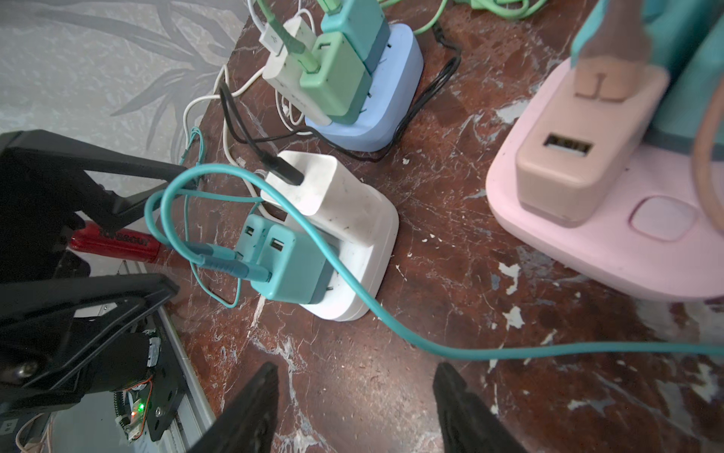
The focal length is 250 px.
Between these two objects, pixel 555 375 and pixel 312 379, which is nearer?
pixel 555 375

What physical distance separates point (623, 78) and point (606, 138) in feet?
0.050

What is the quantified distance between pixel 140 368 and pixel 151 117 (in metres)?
0.450

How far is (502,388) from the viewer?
0.449 feet

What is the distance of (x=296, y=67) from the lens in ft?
0.610

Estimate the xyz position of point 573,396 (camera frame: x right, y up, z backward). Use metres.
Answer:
(0.105, -0.075, -0.121)

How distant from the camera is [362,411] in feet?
0.580

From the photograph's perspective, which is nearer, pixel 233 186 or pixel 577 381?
pixel 577 381

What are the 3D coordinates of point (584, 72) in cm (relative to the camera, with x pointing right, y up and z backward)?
(6.9, 4.3, -7.5)

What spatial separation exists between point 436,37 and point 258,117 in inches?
10.47

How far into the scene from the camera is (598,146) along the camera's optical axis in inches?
3.10

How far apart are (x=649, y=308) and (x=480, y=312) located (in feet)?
0.229

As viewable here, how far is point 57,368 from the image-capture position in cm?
12.3

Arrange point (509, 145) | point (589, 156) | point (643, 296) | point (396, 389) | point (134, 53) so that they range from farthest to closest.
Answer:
point (134, 53) > point (396, 389) > point (509, 145) > point (643, 296) > point (589, 156)

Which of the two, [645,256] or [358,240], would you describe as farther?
[358,240]

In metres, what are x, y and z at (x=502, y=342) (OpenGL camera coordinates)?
(0.084, -0.060, -0.142)

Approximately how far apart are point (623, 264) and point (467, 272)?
0.071 meters

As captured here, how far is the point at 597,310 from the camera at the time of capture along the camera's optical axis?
12.4cm

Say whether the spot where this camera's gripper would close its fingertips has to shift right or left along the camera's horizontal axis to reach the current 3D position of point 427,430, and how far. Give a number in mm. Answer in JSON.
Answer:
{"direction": "right", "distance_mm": 46}

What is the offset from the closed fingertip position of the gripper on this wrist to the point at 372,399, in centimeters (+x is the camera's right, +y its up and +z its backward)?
(1.5, -5.9, -8.0)

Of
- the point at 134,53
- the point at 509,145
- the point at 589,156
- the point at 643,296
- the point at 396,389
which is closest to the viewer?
the point at 589,156

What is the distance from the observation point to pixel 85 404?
45.9 cm

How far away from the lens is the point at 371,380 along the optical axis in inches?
7.03

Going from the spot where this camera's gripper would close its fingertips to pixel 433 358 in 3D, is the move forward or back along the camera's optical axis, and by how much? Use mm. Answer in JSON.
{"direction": "forward", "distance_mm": 66}

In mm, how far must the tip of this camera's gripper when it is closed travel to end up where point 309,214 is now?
71

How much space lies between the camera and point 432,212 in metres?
0.185

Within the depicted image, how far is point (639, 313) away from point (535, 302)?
3.9cm
